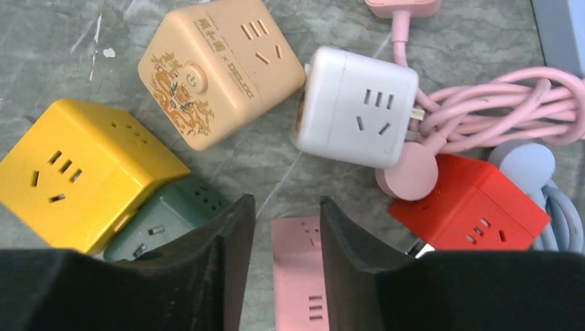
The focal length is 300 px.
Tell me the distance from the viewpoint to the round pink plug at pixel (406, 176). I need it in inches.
approximately 7.2 in
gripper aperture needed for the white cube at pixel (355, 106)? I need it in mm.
approximately 58 mm
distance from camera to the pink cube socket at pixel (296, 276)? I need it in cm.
approximately 16.5 cm
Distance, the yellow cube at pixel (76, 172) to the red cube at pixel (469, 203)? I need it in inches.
approximately 8.1 in
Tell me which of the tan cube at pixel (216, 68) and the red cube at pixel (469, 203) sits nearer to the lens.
the tan cube
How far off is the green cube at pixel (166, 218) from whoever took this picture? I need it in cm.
approximately 15.3 cm
